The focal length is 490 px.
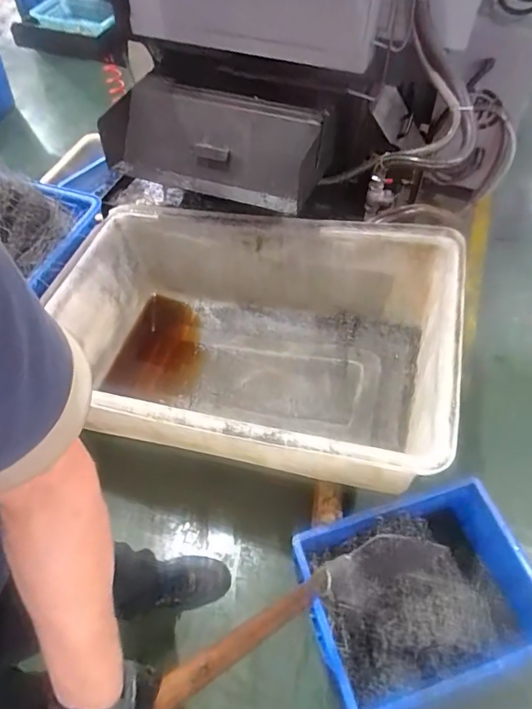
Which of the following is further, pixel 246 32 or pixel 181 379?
pixel 181 379

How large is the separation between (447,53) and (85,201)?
1101 mm

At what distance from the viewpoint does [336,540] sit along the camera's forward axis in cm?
111.8

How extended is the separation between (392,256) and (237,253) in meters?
0.46

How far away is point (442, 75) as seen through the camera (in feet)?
4.24

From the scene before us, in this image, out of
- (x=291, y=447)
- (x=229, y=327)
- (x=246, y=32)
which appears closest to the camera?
(x=291, y=447)

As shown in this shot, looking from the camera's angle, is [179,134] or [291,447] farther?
[179,134]

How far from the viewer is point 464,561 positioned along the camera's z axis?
1.16m

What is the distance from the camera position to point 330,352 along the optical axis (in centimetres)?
149.3

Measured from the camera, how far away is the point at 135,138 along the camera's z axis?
1389 mm

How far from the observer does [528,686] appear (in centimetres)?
108.2

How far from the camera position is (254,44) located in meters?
1.18

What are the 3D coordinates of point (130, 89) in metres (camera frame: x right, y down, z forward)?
(-0.384, -0.757, 1.360)

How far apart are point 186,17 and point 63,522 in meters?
1.21

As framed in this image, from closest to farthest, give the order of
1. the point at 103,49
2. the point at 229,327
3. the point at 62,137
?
the point at 103,49 → the point at 229,327 → the point at 62,137

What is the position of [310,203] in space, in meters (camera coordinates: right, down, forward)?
(0.150, -0.521, 1.645)

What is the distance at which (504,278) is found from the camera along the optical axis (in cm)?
176.3

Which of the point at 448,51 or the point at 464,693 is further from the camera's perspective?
the point at 448,51

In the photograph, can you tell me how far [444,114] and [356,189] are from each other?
0.72 m

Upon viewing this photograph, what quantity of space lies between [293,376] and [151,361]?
463 millimetres

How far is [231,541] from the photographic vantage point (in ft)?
4.16

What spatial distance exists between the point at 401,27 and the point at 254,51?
0.36m

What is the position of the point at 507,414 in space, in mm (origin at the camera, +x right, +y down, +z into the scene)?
(748, 179, 1531)
